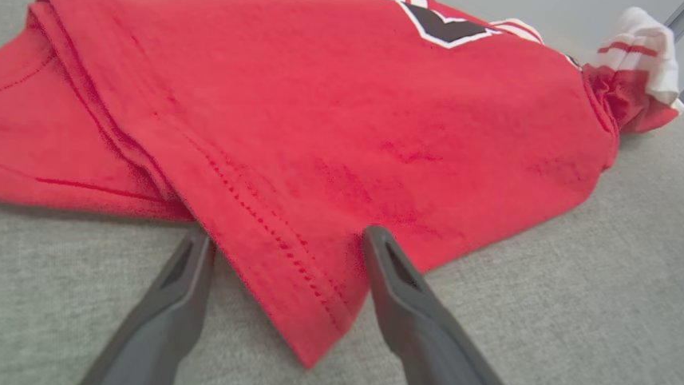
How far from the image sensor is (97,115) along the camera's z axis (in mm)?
120

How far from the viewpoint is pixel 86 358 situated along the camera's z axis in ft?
0.274

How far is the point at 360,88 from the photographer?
0.166 meters

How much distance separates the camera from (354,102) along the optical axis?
0.526 ft

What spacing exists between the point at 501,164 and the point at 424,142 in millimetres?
41

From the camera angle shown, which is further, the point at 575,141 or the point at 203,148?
the point at 575,141

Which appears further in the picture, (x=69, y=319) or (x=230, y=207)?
(x=230, y=207)

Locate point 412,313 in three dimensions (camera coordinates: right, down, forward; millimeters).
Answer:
(13, 23, 76)

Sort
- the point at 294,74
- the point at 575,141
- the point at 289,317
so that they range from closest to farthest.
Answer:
1. the point at 289,317
2. the point at 294,74
3. the point at 575,141

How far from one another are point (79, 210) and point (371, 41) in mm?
140

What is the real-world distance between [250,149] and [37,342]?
0.078m

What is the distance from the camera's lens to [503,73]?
0.202m

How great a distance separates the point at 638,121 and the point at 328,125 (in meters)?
0.197

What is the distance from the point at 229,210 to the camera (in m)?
0.109

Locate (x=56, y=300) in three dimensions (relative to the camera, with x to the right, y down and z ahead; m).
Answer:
(-0.071, 0.027, 0.088)

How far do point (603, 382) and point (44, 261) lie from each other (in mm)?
179

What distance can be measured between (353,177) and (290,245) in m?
0.039

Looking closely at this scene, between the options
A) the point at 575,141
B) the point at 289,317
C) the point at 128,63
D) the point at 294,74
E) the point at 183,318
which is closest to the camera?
the point at 183,318

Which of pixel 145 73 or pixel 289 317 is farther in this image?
pixel 145 73

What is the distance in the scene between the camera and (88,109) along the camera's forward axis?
12.1cm

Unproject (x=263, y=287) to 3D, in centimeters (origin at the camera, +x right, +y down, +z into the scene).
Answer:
(-2.1, 2.6, 10.2)

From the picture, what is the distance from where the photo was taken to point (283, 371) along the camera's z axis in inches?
3.93

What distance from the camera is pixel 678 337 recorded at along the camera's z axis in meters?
0.169
